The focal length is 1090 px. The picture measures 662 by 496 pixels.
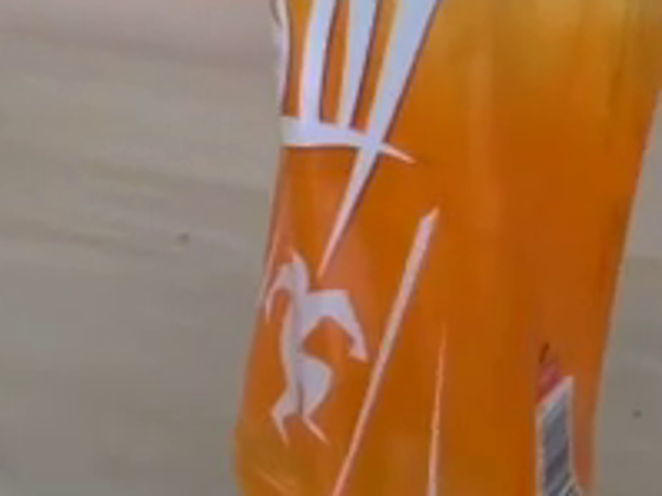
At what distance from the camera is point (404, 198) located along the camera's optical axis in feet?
0.528

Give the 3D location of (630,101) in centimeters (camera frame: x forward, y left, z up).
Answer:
(15.9, -4.1, 2.0)

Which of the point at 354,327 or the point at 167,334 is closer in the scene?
the point at 354,327

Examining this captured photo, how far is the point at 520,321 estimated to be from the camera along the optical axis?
0.574 ft

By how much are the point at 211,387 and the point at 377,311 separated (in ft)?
0.389

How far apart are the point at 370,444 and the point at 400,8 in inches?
2.97

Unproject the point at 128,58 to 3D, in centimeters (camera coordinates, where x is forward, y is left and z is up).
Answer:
(46.2, 8.7, 7.9)

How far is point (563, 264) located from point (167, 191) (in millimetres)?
213

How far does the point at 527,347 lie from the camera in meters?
0.179

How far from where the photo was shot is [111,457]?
0.257 metres

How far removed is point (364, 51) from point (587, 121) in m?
0.033

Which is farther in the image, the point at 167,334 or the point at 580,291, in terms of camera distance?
the point at 167,334

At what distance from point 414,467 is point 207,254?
0.526ft

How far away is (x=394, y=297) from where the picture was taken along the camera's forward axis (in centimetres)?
17.0

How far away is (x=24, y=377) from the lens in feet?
0.920

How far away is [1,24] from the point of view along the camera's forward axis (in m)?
0.488

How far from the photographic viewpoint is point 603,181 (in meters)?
0.167

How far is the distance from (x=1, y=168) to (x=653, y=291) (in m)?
0.216

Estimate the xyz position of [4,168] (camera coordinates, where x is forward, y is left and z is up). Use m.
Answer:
(0.374, 0.114, 0.027)

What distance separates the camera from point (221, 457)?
26.0 centimetres
